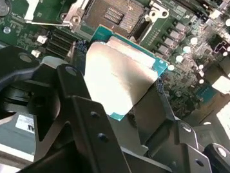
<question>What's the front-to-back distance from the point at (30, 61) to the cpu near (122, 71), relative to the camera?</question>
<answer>1.7 inches</answer>
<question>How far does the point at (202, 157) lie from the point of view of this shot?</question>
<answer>4.0 inches</answer>
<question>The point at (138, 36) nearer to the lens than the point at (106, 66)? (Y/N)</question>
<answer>N</answer>
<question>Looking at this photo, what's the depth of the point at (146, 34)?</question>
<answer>11.3 inches</answer>
